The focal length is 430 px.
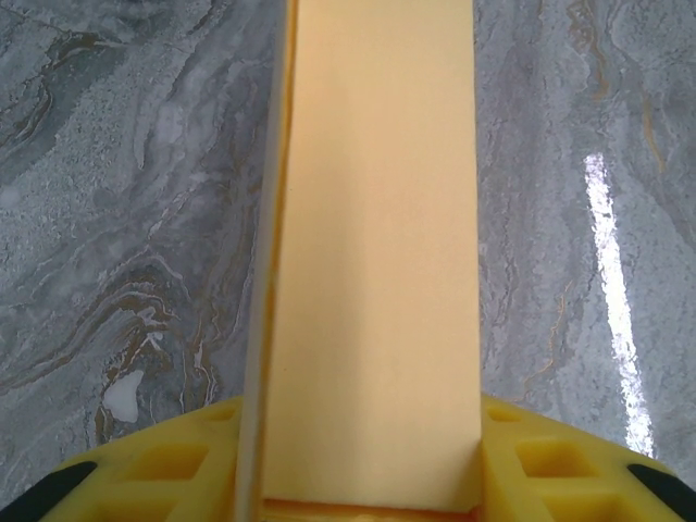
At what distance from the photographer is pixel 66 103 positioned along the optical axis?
230 mm

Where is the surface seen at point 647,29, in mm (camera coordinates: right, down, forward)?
(132, -104, 190)

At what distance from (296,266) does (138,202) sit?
0.169 meters

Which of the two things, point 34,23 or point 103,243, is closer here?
point 103,243

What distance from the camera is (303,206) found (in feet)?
0.242

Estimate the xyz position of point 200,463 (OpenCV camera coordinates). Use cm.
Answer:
(-2.4, 3.2, 6.6)

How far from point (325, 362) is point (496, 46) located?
7.48 inches

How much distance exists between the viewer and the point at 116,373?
0.612ft

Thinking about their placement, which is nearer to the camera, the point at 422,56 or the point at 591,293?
the point at 422,56

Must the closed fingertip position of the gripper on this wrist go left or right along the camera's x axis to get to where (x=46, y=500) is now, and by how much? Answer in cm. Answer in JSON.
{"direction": "left", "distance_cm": 4.1}

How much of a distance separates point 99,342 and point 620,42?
0.271m

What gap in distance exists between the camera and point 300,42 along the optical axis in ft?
0.269

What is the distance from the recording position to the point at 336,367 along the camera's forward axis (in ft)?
0.225

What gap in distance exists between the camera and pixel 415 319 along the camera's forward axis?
0.235 feet

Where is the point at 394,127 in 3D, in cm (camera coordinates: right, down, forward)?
(0.8, -2.5, 7.9)

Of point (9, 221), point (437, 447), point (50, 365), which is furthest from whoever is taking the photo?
point (9, 221)

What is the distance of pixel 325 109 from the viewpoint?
3.10 inches

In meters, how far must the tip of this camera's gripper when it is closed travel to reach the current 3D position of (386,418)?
0.028

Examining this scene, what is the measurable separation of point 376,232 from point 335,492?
42 millimetres

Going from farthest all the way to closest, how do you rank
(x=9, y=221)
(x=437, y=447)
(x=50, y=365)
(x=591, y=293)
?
(x=9, y=221), (x=50, y=365), (x=591, y=293), (x=437, y=447)

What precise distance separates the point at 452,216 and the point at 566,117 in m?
0.143

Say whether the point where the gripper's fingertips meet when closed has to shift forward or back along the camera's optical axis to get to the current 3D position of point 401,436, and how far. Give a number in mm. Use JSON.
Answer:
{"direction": "back", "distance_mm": 26}

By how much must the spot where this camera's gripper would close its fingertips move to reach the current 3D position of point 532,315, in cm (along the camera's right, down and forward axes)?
(6.9, -1.4, 7.4)

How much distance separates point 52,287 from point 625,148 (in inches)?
10.51

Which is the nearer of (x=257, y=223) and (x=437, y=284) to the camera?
(x=437, y=284)

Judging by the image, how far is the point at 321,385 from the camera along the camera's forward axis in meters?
0.068

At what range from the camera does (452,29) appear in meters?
0.087
